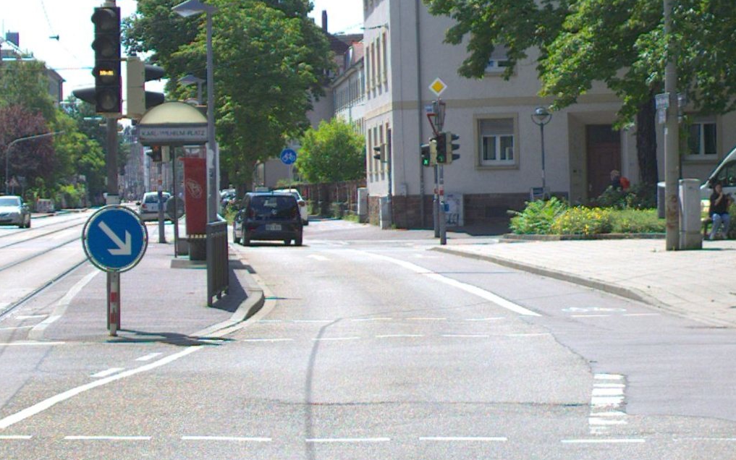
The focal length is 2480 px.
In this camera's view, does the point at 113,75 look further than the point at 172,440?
Yes

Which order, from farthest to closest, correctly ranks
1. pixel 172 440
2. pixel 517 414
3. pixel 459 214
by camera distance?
pixel 459 214 → pixel 517 414 → pixel 172 440

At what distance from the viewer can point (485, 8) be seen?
73525mm

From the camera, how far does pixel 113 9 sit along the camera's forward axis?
25065mm

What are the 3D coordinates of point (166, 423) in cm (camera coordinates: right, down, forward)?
(-134, 128, 1657)

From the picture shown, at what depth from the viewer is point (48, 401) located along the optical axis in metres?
18.4

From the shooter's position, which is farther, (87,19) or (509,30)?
(509,30)

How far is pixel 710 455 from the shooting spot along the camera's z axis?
1456 cm

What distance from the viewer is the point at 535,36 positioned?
71831 mm

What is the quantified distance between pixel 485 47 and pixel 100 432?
58.1m

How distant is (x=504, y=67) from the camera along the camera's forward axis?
7389 cm

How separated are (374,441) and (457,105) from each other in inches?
2061

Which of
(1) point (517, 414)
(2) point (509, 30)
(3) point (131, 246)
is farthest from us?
(2) point (509, 30)

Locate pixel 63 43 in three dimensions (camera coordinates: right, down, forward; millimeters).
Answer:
(-3057, -1867, 24918)

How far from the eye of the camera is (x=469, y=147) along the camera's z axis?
6758cm

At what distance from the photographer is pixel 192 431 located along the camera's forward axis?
16.0 m

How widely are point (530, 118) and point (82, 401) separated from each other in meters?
62.0

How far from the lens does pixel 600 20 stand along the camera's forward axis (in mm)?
70163

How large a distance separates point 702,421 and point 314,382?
450cm

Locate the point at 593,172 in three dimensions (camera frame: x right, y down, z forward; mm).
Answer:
(7242, -1841, 79311)

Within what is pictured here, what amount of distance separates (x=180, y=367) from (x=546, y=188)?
2283 inches

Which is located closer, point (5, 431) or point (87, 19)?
point (5, 431)

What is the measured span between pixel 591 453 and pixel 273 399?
175 inches
